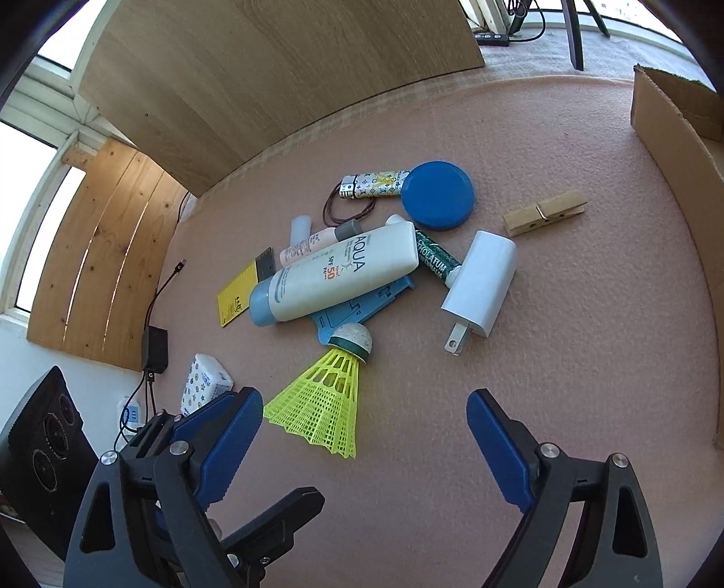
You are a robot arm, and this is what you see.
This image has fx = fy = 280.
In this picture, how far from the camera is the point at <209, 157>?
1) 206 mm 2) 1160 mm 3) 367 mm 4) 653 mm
3
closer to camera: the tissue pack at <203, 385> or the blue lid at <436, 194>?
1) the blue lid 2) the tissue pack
1
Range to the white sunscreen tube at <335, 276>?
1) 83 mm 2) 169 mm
2
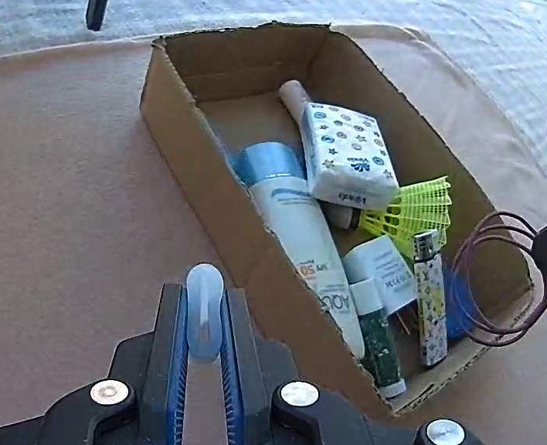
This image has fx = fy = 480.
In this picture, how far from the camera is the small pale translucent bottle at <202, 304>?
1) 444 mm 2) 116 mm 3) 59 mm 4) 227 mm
2
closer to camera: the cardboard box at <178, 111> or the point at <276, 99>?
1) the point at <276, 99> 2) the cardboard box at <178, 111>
2
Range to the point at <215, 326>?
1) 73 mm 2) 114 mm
2
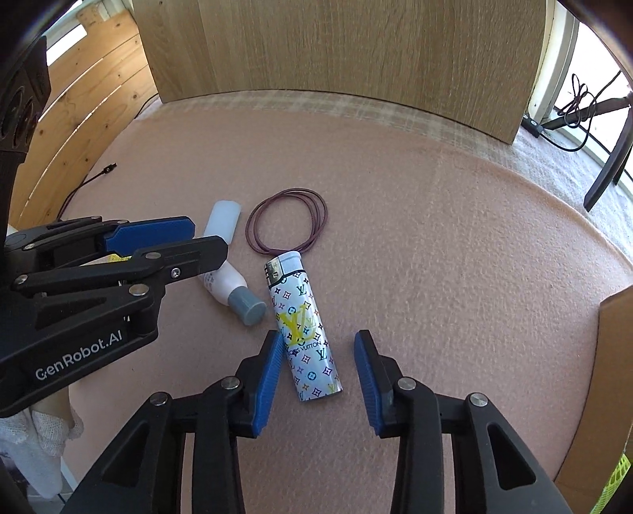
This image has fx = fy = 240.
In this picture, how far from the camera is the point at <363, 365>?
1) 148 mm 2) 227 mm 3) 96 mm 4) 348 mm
3
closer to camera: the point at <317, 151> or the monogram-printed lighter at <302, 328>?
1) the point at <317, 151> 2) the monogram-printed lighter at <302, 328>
2
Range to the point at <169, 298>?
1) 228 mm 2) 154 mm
2
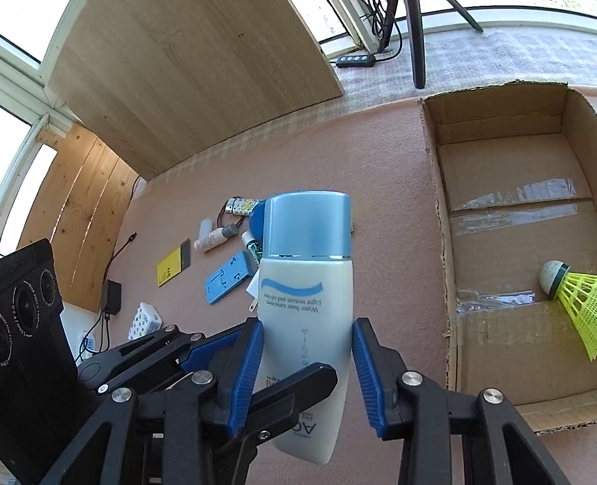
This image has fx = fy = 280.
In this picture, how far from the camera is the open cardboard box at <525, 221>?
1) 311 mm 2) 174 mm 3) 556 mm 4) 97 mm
2
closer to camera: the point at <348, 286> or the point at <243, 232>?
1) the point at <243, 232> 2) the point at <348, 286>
2
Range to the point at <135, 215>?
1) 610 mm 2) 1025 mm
1
